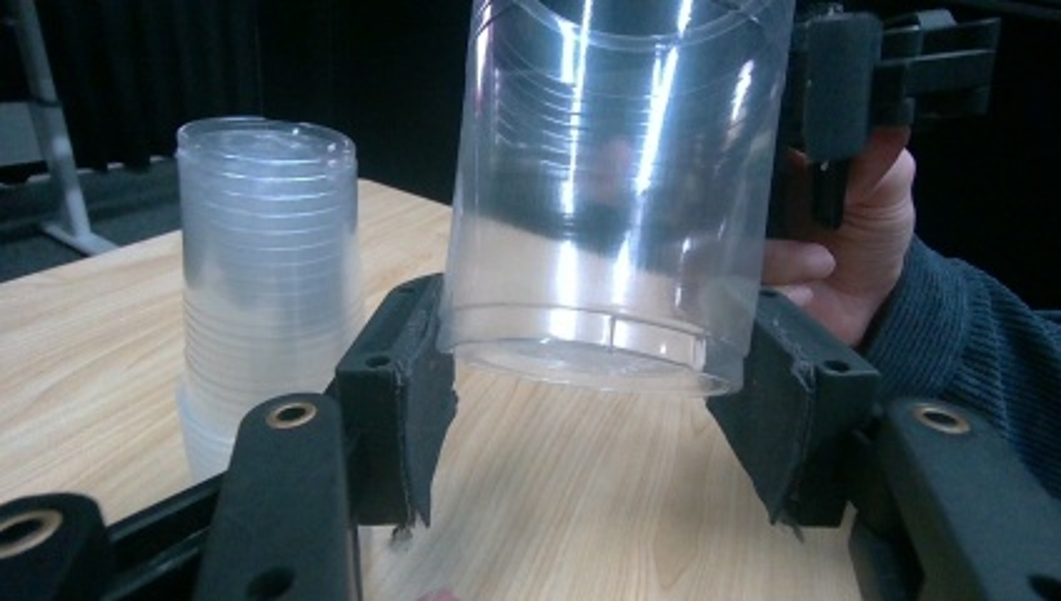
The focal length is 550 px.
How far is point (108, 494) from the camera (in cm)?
25.3
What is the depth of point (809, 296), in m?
0.22
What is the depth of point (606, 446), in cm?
34.2
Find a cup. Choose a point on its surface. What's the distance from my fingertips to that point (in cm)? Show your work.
Where the fingertips would meet: at (576, 337), depth ≈ 11.4 cm
Cup: at (624, 91), depth ≈ 7.4 cm
Ahead = object depth − fingertip depth = 7.4 − 11.4 = -4.0 cm
Right of the fingertips ≈ 0.3 cm
Down from the fingertips ≈ -3.6 cm
Total distance = √(ahead² + right² + down²) = √((-4.0)² + 0.3² + (-3.6)²) = 5.4 cm
